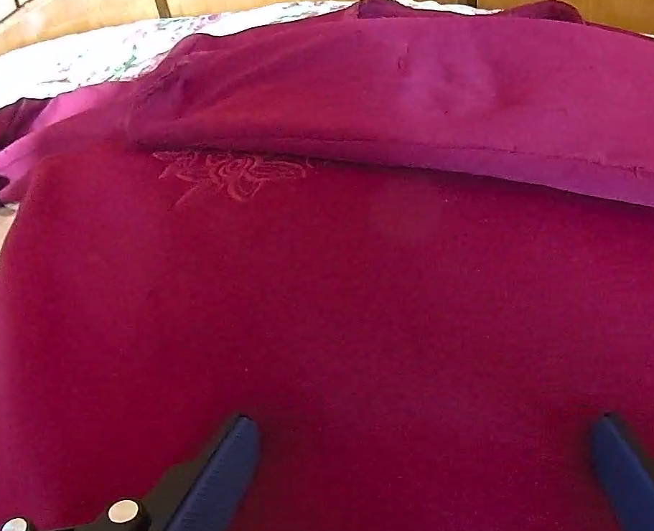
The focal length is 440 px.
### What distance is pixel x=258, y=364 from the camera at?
Looks like 120 mm.

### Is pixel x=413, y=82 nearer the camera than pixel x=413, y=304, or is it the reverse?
The nearer one is pixel x=413, y=304.

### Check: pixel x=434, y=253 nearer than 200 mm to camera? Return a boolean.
true

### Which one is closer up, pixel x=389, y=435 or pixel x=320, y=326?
Pretty sure it's pixel x=389, y=435.

